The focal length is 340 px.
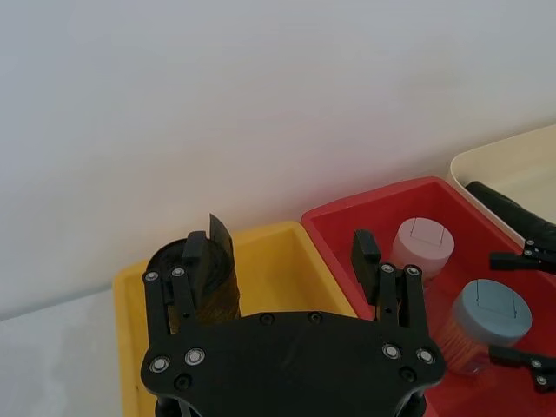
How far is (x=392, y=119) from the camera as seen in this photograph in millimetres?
377

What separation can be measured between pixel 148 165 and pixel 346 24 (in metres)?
0.205

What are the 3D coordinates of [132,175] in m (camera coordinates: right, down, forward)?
(-0.123, -0.030, 0.291)

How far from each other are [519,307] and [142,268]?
1.040 ft

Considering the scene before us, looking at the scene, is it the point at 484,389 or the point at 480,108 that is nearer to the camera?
the point at 484,389

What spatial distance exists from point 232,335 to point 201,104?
217 millimetres

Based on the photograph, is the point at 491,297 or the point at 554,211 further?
the point at 554,211

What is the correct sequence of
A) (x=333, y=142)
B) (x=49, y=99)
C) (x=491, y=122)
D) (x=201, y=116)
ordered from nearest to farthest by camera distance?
(x=49, y=99), (x=201, y=116), (x=333, y=142), (x=491, y=122)

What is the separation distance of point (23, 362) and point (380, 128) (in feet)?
1.408

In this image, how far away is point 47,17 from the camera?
0.653 feet

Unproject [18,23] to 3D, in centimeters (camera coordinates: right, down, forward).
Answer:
(-14.9, -10.7, 19.5)

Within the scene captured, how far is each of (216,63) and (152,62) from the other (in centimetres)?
4.7

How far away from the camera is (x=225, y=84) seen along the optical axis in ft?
0.899

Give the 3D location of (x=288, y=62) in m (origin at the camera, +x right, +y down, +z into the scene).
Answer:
(0.010, -0.123, 0.284)

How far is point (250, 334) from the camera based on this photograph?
0.349ft

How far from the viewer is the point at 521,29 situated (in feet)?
1.229

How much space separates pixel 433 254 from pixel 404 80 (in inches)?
7.08

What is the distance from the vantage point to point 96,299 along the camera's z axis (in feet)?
1.215

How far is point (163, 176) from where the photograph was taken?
30.4cm

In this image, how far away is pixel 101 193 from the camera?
0.289 meters

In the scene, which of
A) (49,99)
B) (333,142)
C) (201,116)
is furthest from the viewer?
(333,142)

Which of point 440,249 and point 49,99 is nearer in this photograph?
point 49,99

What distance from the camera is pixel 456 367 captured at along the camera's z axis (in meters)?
0.302
